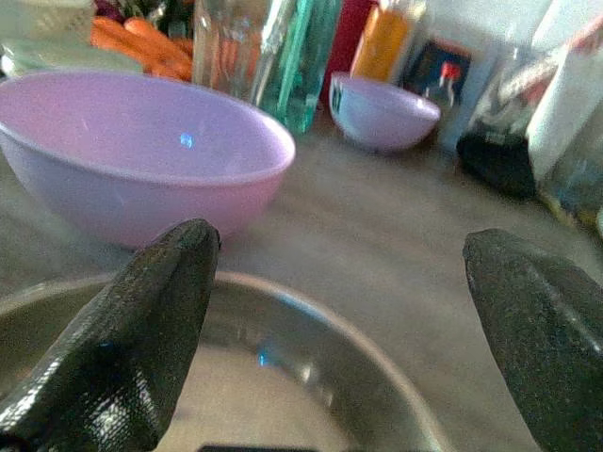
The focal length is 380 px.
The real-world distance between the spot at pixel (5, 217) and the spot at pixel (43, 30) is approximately 21 centimetres.
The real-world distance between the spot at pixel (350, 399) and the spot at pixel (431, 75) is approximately 47 centimetres.
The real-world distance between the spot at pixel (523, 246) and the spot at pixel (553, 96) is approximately 46 centimetres.
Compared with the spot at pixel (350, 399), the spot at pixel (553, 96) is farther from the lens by 32 centimetres.
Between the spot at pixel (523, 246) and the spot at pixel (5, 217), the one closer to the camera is the spot at pixel (523, 246).
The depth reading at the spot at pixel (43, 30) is 30 centimetres.
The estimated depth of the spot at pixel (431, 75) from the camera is 50 centimetres.
